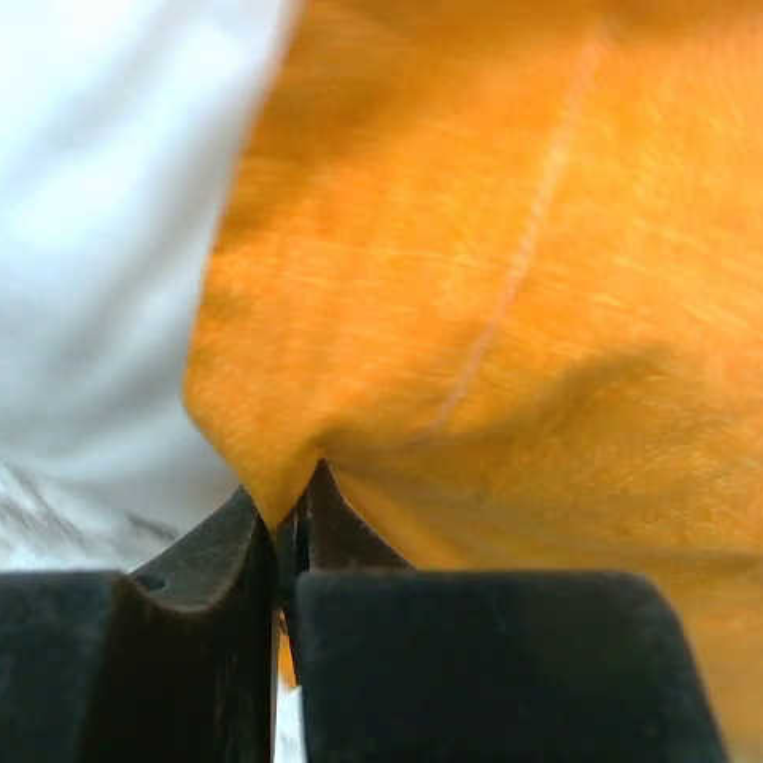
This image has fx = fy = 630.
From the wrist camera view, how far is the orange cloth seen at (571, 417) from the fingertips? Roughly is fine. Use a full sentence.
From the fingertips, the distance to the orange cloth comes to 95 mm.

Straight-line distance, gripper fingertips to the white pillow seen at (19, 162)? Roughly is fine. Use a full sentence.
Distance from the claw tips to the white pillow seen at (19, 162) is estimated at 104 mm.

